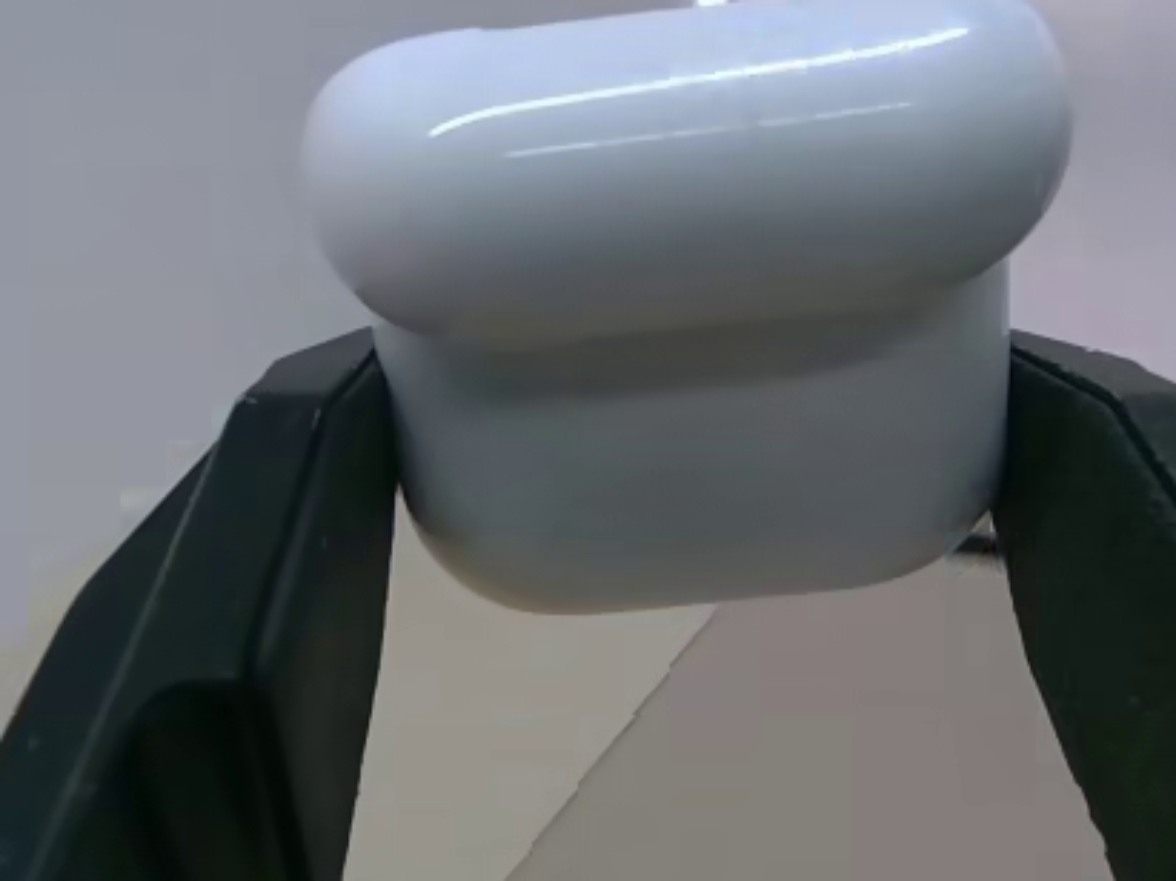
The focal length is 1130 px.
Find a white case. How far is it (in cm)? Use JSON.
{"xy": [688, 290], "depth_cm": 7.6}
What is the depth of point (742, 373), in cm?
8.3
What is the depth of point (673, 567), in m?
0.09
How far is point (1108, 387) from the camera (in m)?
0.08
